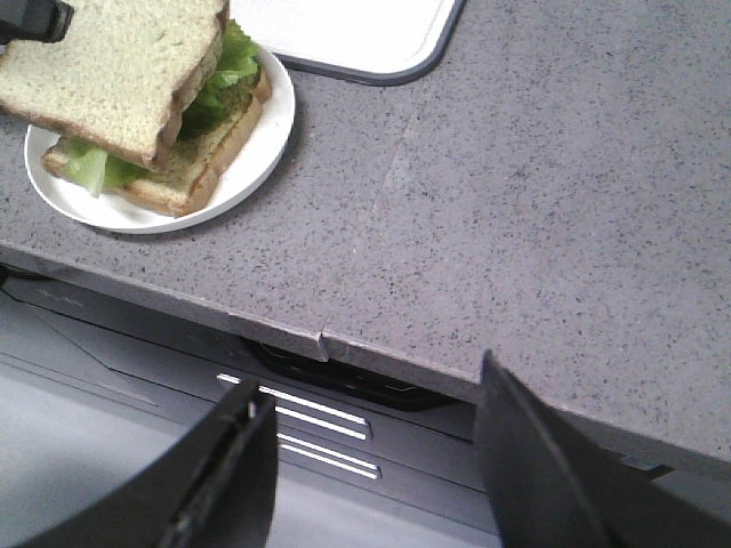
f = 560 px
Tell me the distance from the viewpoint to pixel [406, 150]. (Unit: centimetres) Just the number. 38.3
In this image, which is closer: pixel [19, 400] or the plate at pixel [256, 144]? plate at pixel [256, 144]
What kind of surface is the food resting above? A speckled grey countertop
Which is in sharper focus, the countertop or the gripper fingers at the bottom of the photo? The countertop
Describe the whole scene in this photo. A sandwich with green leaves sits on a round white plate at the upper left of a speckled grey counter, with a dark object touching its top slice of bread. Part of a white item with a dark rim is visible at the top edge. Below the counter's edge is a grey area with light slots, and two dark gripper fingers reach in from the bottom.
